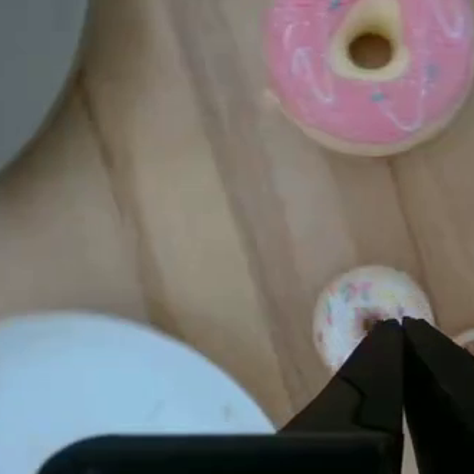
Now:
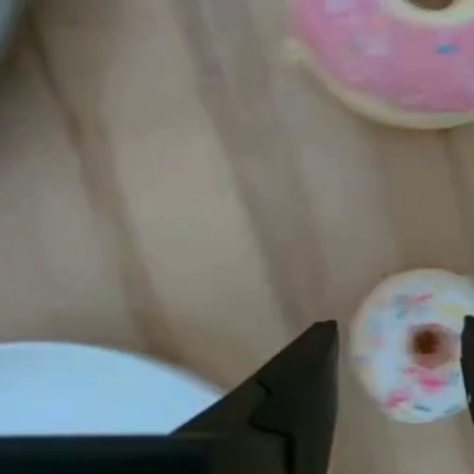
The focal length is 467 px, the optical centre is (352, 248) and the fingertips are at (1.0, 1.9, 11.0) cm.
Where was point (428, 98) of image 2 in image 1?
[364, 133]
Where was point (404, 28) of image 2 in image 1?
[346, 82]
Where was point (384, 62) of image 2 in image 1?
[331, 107]
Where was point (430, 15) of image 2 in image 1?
[366, 72]
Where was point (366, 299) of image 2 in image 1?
[325, 288]
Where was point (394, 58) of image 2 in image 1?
[339, 104]
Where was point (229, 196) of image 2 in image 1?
[222, 208]
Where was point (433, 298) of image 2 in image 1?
[373, 286]
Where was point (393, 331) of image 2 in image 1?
[341, 312]
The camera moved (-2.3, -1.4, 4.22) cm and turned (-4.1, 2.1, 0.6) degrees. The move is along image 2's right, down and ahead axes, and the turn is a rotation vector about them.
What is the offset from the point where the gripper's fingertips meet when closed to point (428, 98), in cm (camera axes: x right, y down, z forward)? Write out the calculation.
In image 1: (364, 133)
Lens distortion: small
Corrected for the turn = (364, 133) rotated by (4.1, -2.1, -0.6) degrees = (346, 97)
Disparity in x = 346 − 428 = -82 px
Pixels from centre = 346 − 352 = -6 px
Depth = (focal length × move right − pixels from centre × move ahead) / disparity = (467 × (-2.3) − (-6) × 4.22) / (-82) = (-1074.1 − (-25.32)) / (-82) = -1048.78 / (-82) = 12.8 cm
Right of the camera = (x − centre x) × depth / focal length = (428 − 352) × 12.8 / 467 = 2.1 cm
Down from the camera = (y − centre y) × depth / focal length = (98 − 248) × 12.8 / 467 = -4.1 cm
From the fingertips = (right, down, depth) − fingertips = (2.1, -4.1, 12.8) − (1.0, 1.9, 11.0) = (1.1, -6.0, 1.8) cm
If I closed now, would that point be between the fingertips? no
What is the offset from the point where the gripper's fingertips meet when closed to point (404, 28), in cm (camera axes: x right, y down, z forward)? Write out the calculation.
In image 1: (346, 82)
Lens distortion: small
Corrected for the turn = (346, 82) rotated by (4.1, -2.1, -0.6) degrees = (326, 43)
Disparity in x = 326 − 404 = -78 px
Pixels from centre = 326 − 352 = -26 px
Depth = (focal length × move right − pixels from centre × move ahead) / disparity = (467 × (-2.3) − (-26) × 4.22) / (-78) = (-1074.1 − (-109.72)) / (-78) = -964.38 / (-78) = 12.4 cm
Right of the camera = (x − centre x) × depth / focal length = (404 − 352) × 12.4 / 467 = 1.4 cm
Down from the camera = (y − centre y) × depth / focal length = (28 − 248) × 12.4 / 467 = -5.8 cm
From the fingertips = (right, down, depth) − fingertips = (1.4, -5.8, 12.4) − (1.0, 1.9, 11.0) = (0.4, -7.7, 1.4) cm
If I closed now, would that point be between the fingertips? no
